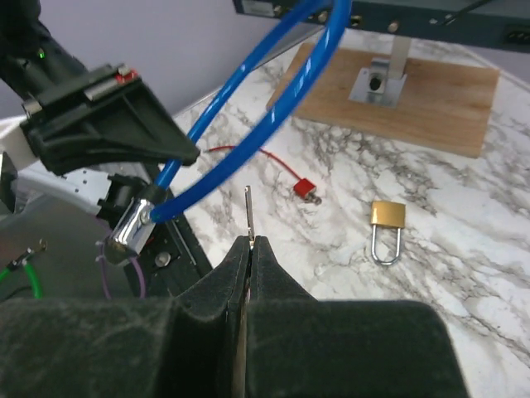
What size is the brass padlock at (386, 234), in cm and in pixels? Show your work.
Actual span ≈ 11.2 cm
Edge pixels: (385, 265), (389, 202)
Span in the image = √((389 - 385)² + (265 - 202)²) = 63 px
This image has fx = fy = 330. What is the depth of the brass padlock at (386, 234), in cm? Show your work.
Depth = focal length · actual span / span in the image = 330 · 11.2 / 63 = 58.7 cm
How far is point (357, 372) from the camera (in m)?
0.03
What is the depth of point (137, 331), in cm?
3.2
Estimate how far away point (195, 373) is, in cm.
4.6
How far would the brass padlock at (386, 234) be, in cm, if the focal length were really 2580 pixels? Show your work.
Depth = focal length · actual span / span in the image = 2580 · 11.2 / 63 = 458.7 cm
